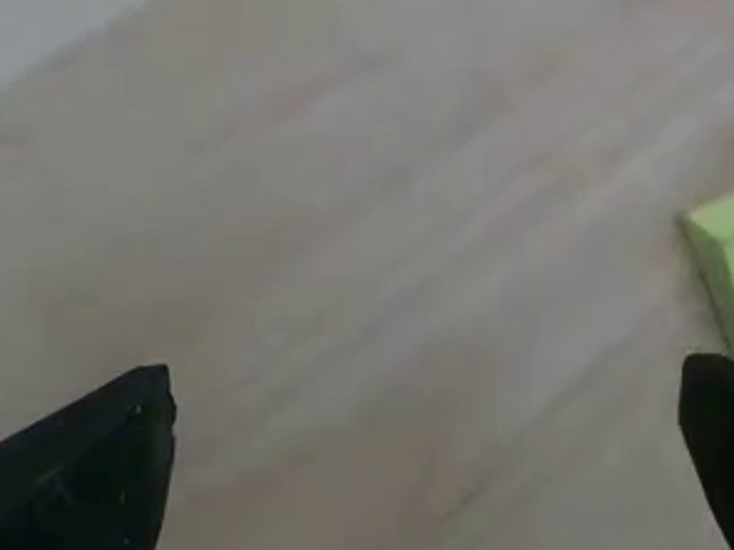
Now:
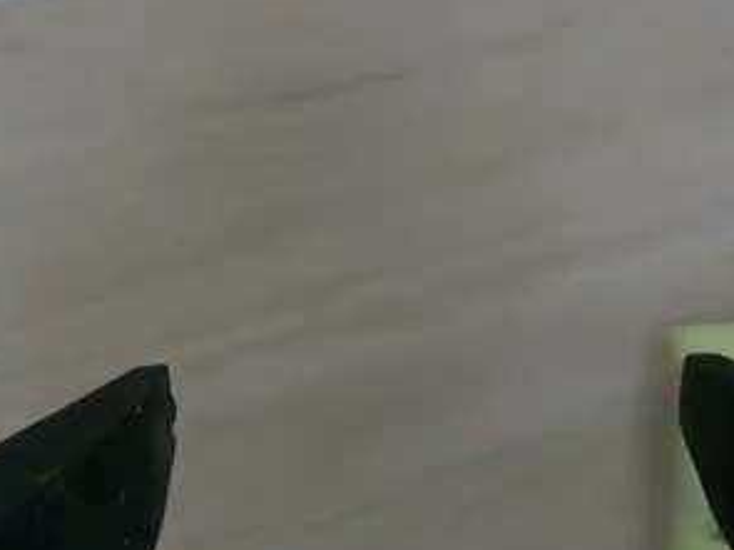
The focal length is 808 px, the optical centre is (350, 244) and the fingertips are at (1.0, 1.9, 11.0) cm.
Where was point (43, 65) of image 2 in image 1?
[33, 147]
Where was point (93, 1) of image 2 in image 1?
[63, 74]
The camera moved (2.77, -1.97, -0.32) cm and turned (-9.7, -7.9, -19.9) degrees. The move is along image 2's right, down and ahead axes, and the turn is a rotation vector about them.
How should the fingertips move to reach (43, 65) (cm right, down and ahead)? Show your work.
Match in image 1: (33, 147)
Lens distortion: small
Corrected for the turn = (33, 147) rotated by (9.7, 7.9, 19.9) degrees = (218, -72)
Shift in x = 218 − 43 = 175 px
Pixels from centre = 218 − 350 = -132 px
Depth = (focal length × move right − pixels from centre × move ahead) / shift = (808 × 2.77 − (-132) × (-0.32)) / 175 = (2238.16 − 42.24) / 175 = 2195.92 / 175 = 12.5 cm
Right of the camera = (x − centre x) × depth / focal length = (43 − 350) × 12.5 / 808 = -4.7 cm
Down from the camera = (y − centre y) × depth / focal length = (65 − 244) × 12.5 / 808 = -2.8 cm
From the fingertips = (right, down, depth) − fingertips = (-4.7, -2.8, 12.5) − (1.0, 1.9, 11.0) = (-5.7, -4.7, 1.5) cm
Would the fingertips close on that exact spot? no
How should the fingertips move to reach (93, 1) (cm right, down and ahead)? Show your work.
Match in image 1: (63, 74)
Lens distortion: small
Corrected for the turn = (63, 74) rotated by (9.7, 7.9, 19.9) degrees = (268, -137)
Shift in x = 268 − 93 = 175 px
Pixels from centre = 268 − 350 = -82 px
Depth = (focal length × move right − pixels from centre × move ahead) / shift = (808 × 2.77 − (-82) × (-0.32)) / 175 = (2238.16 − 26.24) / 175 = 2211.92 / 175 = 12.6 cm
Right of the camera = (x − centre x) × depth / focal length = (93 − 350) × 12.6 / 808 = -4.0 cm
Down from the camera = (y − centre y) × depth / focal length = (1 − 244) × 12.6 / 808 = -3.8 cm
From the fingertips = (right, down, depth) − fingertips = (-4.0, -3.8, 12.6) − (1.0, 1.9, 11.0) = (-5.0, -5.7, 1.6) cm
Would the fingertips close on that exact spot? no
